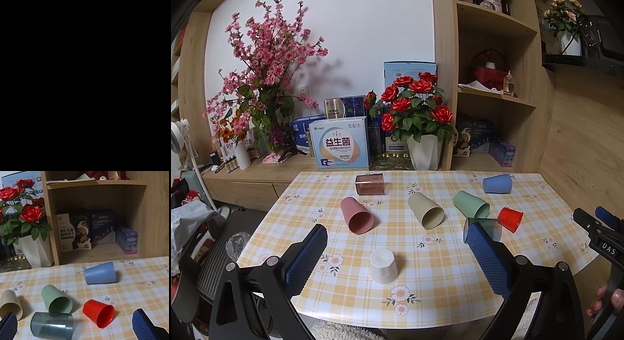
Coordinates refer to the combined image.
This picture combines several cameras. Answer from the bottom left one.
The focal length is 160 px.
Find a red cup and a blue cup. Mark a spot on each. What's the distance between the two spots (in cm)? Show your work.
Red cup: at (98, 313), depth ≈ 37.1 cm
Blue cup: at (100, 272), depth ≈ 54.2 cm
Difference across the image ≈ 9.9 cm
Depth difference = 54.2 − 37.1 = 17.1 cm
Distance = √(difference across the image² + depth difference²) = √(9.9² + 17.1²) = 19.8 cm
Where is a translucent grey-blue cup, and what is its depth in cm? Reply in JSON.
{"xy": [52, 326], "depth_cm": 35.1}
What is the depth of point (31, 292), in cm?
56.9
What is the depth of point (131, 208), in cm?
76.8
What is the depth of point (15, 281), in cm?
64.3
